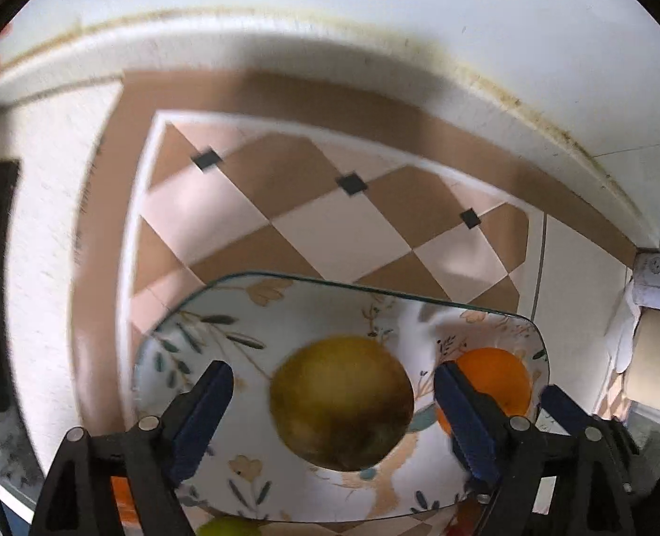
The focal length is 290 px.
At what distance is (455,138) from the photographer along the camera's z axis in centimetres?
16.3

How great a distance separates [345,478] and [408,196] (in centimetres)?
17.4

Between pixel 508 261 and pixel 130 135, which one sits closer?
pixel 130 135

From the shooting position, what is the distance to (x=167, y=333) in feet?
0.38

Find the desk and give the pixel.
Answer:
[580,293]

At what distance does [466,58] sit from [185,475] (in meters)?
0.23

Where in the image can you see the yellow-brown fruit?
[342, 401]

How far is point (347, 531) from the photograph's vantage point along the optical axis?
6.41 inches

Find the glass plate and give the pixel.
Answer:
[245,302]

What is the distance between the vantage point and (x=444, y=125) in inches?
6.33

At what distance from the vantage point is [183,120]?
130mm

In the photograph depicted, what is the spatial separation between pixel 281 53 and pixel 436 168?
118 mm

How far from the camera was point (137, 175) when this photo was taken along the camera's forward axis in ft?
0.41

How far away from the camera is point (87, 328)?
0.12 metres

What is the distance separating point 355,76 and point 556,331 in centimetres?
25.6

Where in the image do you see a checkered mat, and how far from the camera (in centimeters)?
[344,213], 15.0 centimeters

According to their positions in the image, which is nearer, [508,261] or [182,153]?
[182,153]

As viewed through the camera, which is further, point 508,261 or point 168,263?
point 508,261

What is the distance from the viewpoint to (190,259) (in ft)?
0.44

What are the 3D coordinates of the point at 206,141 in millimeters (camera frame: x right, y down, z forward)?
(-65, -68, 133)

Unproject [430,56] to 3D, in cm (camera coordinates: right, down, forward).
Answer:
(6.0, -12.9, 13.3)
